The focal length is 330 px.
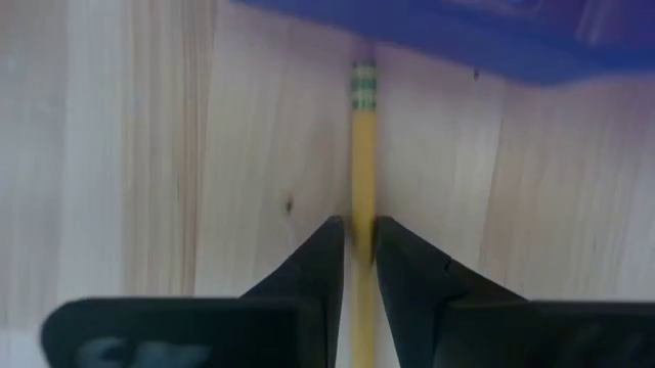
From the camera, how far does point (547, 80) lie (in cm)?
8.9

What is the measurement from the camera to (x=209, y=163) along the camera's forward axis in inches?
3.65

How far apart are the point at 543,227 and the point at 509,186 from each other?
1.6cm

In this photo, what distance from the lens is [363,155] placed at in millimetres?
93

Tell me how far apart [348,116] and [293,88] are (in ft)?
0.06

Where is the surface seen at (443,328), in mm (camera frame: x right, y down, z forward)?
(21, 27, 61)

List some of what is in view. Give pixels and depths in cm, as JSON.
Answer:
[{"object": "yellow pencil", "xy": [362, 163], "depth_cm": 9.3}]

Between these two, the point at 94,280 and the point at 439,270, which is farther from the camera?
the point at 94,280

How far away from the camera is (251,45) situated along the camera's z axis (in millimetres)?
90

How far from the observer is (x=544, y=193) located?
0.312ft

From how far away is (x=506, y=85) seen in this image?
9.3 centimetres

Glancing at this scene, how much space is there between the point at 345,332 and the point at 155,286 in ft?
0.19

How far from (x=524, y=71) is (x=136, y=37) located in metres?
0.10

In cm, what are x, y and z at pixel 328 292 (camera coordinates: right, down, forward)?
(0.0, 2.3, 7.0)

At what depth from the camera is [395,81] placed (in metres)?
0.09

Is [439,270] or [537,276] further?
[537,276]

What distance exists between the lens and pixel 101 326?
0.112ft
